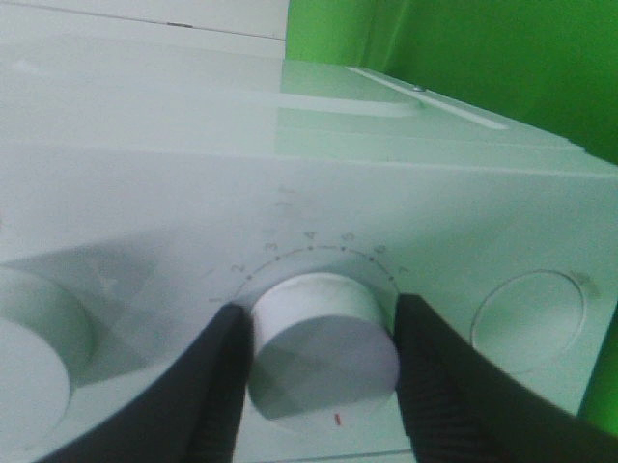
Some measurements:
closest to lens, pixel <109, 212> or pixel <444, 303> - pixel <109, 212>
nearer item, pixel <572, 258> vs pixel <21, 364> - pixel <21, 364>
pixel <343, 240> camera depth - 12 centimeters
pixel <527, 264> depth estimate - 13 centimeters
viewer distance to pixel <109, 277> - 11 centimeters
distance from pixel <444, 303> to pixel <343, 240> - 4 centimeters
distance between pixel <572, 258> and pixel <21, 364> - 14 centimeters
